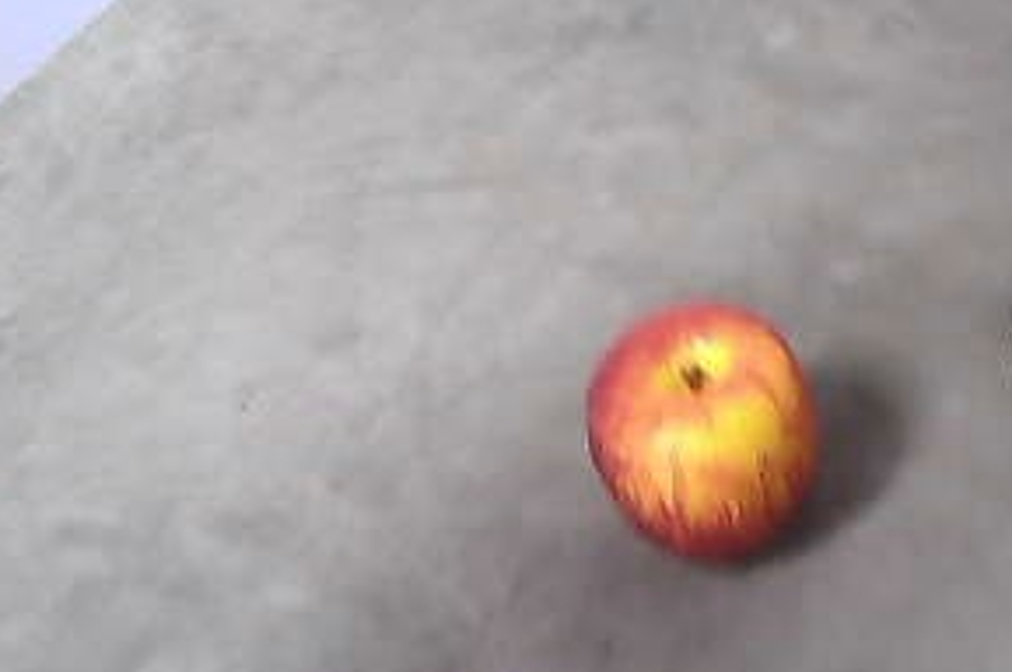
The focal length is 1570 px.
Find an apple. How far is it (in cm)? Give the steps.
Position in the image: (698, 407)
Edge pixels: (703, 302), (703, 558)
Apparent size = 558 - 302 = 256 px
Physical size ≈ 7.9 cm
Distance = focal length * physical size / apparent size = 1570 * 7.9 / 256 = 48.4 cm
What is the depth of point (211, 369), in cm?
65.9
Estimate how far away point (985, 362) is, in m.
0.513
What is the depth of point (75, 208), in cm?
77.0
